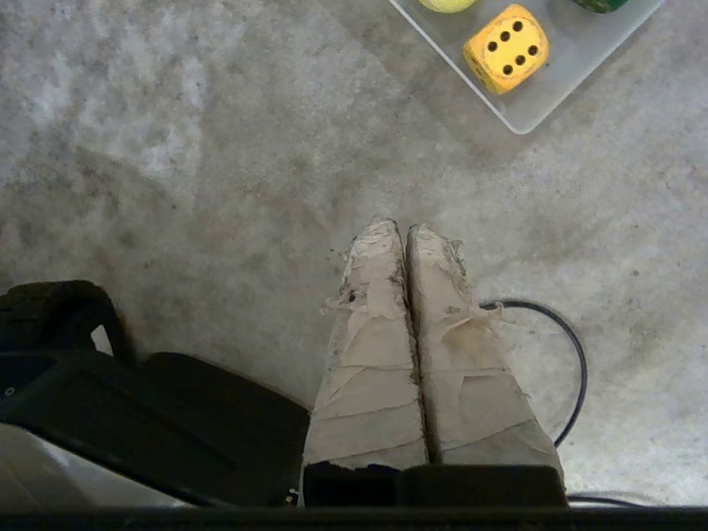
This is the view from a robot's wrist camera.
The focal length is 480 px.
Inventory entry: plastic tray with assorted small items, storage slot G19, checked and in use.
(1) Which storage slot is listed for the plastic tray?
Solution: G19
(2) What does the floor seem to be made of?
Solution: Concrete
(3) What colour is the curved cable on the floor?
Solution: Black
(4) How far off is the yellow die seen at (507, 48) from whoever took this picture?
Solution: The depth is 14.0 inches.
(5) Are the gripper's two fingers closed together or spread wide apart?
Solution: Closed together
